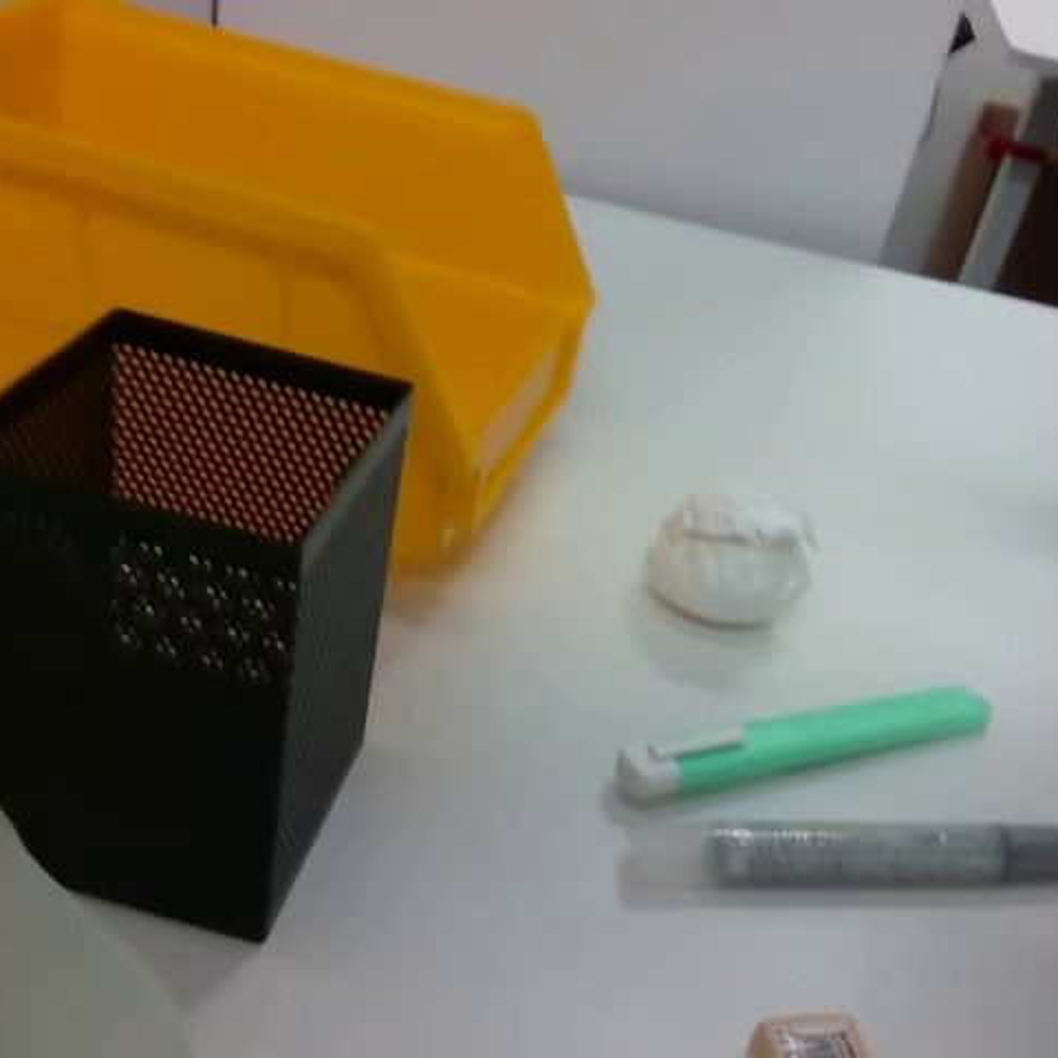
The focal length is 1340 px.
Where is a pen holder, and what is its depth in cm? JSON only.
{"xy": [170, 640], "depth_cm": 25.5}
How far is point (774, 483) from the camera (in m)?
0.502
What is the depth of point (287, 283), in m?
0.356
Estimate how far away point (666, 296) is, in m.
0.637
